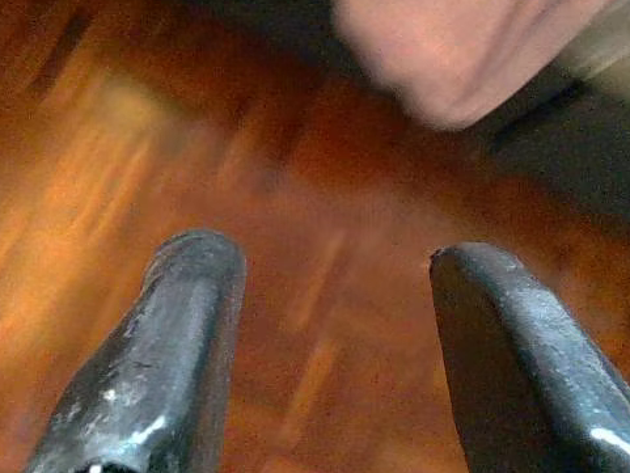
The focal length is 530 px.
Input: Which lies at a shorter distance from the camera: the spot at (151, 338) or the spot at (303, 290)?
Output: The spot at (151, 338)
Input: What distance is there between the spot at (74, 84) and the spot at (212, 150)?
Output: 19.8 centimetres
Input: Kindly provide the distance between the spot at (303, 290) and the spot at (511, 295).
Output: 61.8 centimetres
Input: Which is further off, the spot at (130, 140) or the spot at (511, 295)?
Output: The spot at (130, 140)
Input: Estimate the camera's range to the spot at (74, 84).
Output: 67.3 centimetres
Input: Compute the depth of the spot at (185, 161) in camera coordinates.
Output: 68.0 centimetres
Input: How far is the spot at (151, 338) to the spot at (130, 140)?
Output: 66.1 centimetres
